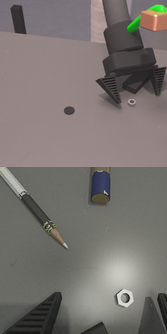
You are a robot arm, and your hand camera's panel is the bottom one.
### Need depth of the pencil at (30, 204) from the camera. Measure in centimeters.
14.6 cm.

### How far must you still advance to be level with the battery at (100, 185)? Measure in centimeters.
6.7 cm.

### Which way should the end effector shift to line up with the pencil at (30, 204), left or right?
Left.

